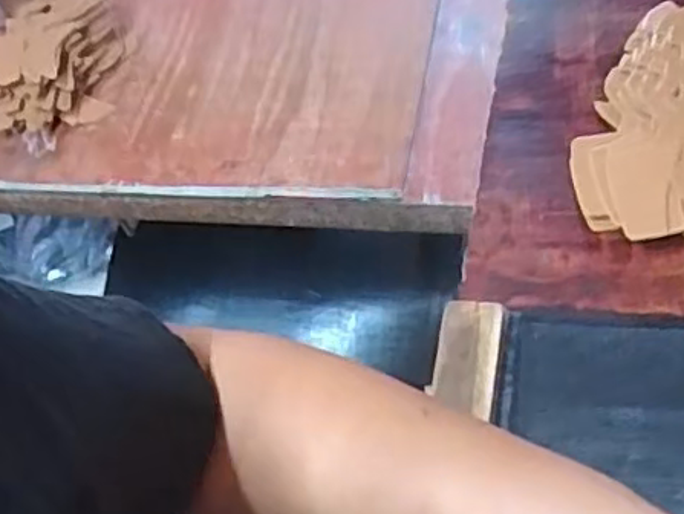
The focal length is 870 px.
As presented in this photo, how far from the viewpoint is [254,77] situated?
40.31 inches

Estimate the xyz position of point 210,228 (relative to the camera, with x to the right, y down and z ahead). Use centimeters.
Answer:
(-14.1, -2.9, 92.8)

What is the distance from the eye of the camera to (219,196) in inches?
35.66

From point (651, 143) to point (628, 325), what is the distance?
0.12 meters

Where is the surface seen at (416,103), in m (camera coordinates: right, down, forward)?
(0.082, -0.168, 0.960)

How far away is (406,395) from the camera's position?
33.3cm

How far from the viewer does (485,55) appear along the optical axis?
0.95 metres

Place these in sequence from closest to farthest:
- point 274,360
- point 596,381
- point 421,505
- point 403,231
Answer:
point 421,505 → point 274,360 → point 596,381 → point 403,231

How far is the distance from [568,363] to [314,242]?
1.537 feet

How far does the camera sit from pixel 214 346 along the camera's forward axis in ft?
1.11

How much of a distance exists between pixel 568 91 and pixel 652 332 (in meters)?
0.21

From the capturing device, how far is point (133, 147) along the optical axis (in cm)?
101.6

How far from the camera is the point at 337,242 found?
2.967 feet

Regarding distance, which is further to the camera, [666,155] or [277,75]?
[277,75]

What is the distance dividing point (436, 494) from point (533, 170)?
0.32 metres

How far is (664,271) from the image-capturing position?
509mm

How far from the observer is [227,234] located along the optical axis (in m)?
0.93

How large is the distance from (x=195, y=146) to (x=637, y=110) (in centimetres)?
58.8

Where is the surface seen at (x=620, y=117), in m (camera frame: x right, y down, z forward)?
(0.181, -0.091, 0.568)

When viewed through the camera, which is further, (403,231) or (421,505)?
(403,231)

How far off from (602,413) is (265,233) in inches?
20.96

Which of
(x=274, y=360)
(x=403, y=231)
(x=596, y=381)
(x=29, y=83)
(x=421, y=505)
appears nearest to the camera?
(x=421, y=505)

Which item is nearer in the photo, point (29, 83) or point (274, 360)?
point (274, 360)
